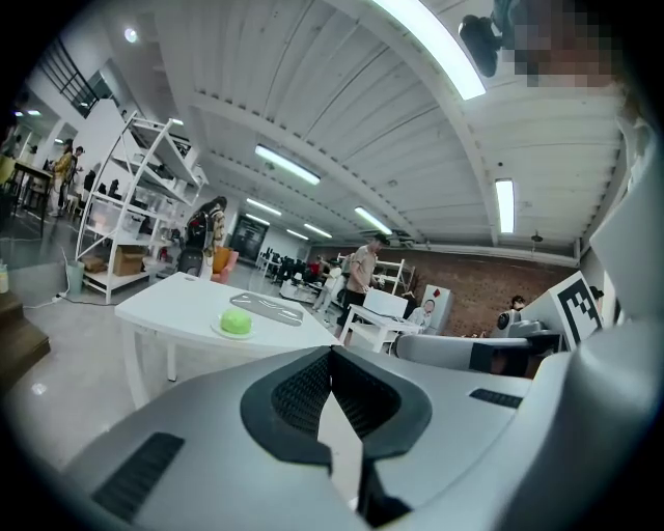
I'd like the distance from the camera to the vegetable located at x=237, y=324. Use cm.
42.7 cm.
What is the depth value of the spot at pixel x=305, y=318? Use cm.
83.8 cm, roughly.
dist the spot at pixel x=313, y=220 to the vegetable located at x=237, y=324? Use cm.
It's about 569.0 cm.
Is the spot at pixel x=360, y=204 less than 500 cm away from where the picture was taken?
yep
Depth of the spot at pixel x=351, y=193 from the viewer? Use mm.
About 3357 mm.
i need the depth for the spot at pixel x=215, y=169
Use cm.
Roughly 350.6 cm from the viewpoint.
